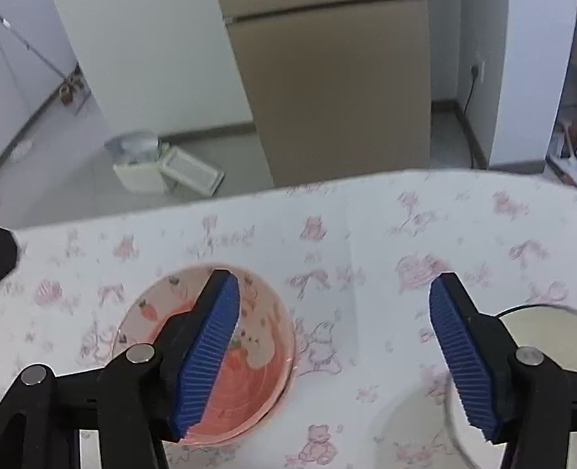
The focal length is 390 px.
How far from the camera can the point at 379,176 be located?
383mm

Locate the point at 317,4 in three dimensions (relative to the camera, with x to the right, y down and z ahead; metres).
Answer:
(0.059, -0.540, 0.800)

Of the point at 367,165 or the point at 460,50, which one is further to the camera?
the point at 460,50

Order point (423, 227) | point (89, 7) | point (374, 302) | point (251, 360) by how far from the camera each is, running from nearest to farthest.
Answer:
point (251, 360) < point (374, 302) < point (423, 227) < point (89, 7)

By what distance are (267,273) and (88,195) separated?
1689mm

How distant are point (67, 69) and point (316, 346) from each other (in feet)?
11.415

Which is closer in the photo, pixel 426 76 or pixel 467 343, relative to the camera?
pixel 467 343

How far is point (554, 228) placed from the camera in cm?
29.1

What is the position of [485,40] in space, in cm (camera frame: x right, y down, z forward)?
(63.5, -61.5, 102.0)

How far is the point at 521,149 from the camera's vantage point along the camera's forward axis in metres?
1.162

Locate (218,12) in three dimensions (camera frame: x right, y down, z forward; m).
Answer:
(-0.291, -0.837, 1.302)

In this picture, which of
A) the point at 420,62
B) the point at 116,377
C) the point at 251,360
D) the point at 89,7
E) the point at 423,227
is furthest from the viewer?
the point at 89,7

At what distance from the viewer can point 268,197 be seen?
39.6 centimetres

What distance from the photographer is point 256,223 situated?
377 millimetres

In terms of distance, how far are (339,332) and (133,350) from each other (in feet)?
0.729

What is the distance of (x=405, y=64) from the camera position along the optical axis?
896mm

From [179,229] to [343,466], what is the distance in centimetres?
27.5

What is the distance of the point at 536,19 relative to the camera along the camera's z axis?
2.597 feet

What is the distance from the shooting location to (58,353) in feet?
1.044

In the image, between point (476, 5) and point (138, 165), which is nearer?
point (476, 5)

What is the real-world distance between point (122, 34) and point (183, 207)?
1390 mm

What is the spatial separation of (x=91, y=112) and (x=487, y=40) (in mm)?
2430

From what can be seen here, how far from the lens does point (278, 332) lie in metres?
0.243
